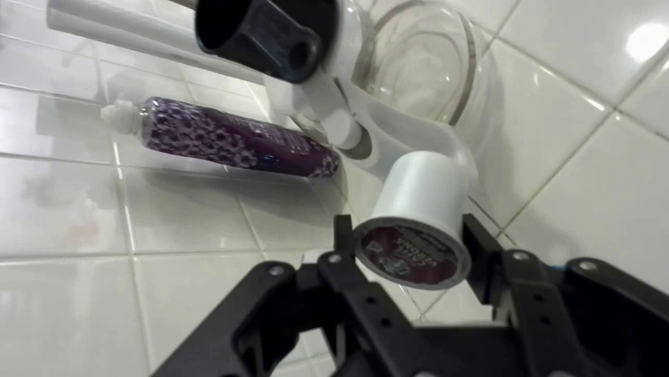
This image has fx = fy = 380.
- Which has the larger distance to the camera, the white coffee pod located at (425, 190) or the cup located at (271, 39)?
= cup
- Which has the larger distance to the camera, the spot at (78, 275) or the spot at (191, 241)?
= spot at (191, 241)
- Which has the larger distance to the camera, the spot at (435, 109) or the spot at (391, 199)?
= spot at (435, 109)
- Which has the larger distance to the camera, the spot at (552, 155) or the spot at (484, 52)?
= spot at (484, 52)
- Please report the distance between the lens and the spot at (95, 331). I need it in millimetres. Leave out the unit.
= 238
